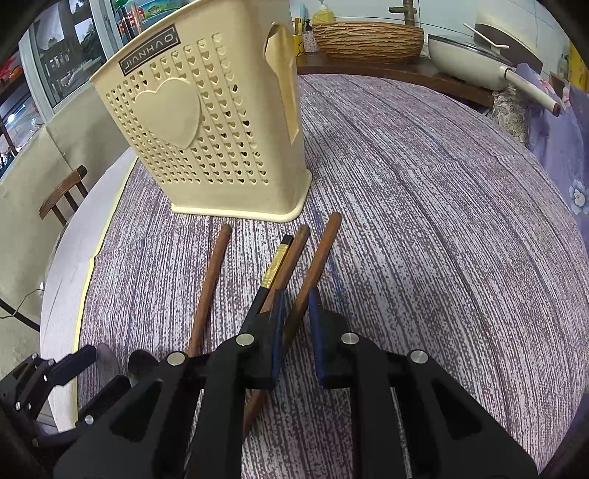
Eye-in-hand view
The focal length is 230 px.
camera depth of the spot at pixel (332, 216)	6 inches
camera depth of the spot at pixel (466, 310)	4 inches
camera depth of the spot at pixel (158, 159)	6 inches
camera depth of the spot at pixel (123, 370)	4 inches
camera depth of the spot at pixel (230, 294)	5 inches
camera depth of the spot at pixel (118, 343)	5 inches
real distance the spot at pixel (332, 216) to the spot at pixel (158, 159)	6 inches
